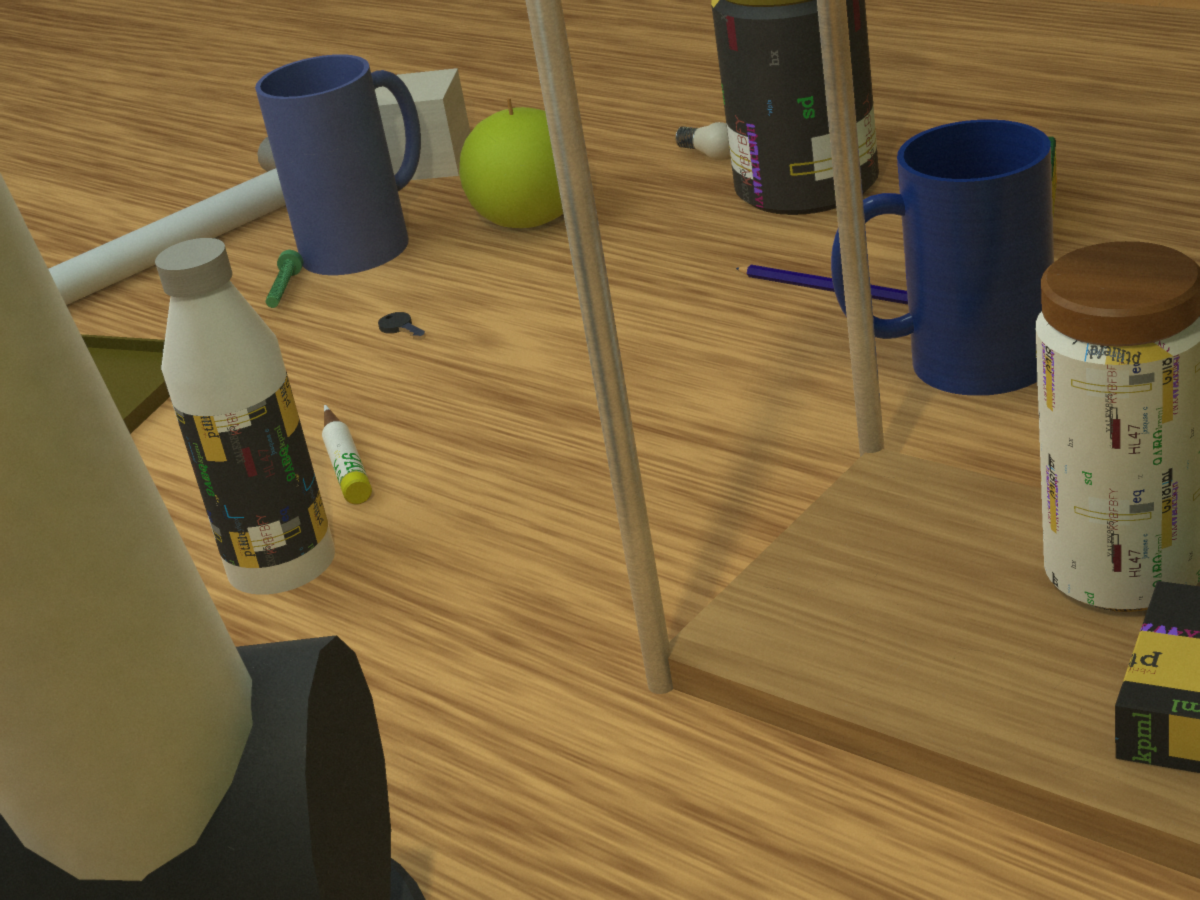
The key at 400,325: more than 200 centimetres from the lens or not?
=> no
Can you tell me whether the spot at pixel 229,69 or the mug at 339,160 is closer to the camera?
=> the mug at 339,160
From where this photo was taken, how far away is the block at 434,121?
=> 122.4 centimetres
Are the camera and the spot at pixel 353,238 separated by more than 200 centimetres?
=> no
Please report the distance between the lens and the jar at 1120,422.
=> 67.7 centimetres
